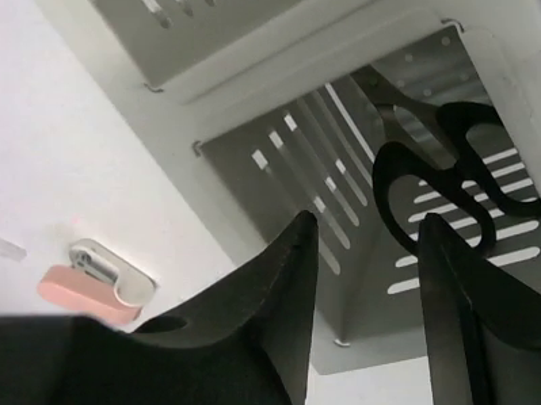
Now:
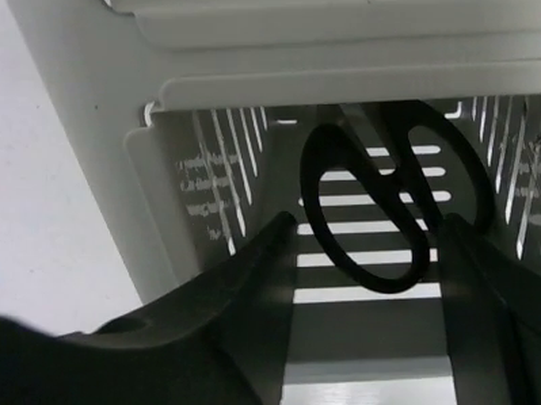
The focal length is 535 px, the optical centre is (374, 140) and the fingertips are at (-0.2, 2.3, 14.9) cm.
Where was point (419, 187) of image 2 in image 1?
[478, 173]
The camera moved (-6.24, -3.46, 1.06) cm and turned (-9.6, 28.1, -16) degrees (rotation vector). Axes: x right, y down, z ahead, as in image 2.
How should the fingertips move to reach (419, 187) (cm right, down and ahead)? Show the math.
Same point in image 1: (478, 173)
Lens distortion: small
With the camera's turn undone = (478, 173) rotated by (9.6, -28.1, 16) degrees = (212, 72)
Parallax in x = 212 − 419 = -207 px
Pixels from centre = 212 − 374 = -162 px
Depth = (focal length × move right − pixels from centre × move ahead) ÷ parallax = (535 × (-6.24) − (-162) × 1.06) ÷ (-207) = (-3338.4 − (-171.72)) ÷ (-207) = -3166.68 ÷ (-207) = 15.3 cm
Right of the camera = (x − centre x) × depth ÷ focal length = (419 − 374) × 15.3 ÷ 535 = 1.3 cm
Down from the camera = (y − centre y) × depth ÷ focal length = (187 − 140) × 15.3 ÷ 535 = 1.3 cm
From the fingertips = (right, down, depth) − fingertips = (1.3, 1.3, 15.3) − (-0.2, 2.3, 14.9) = (1.5, -1.0, 0.4) cm
Would the fingertips close on that exact spot? maybe
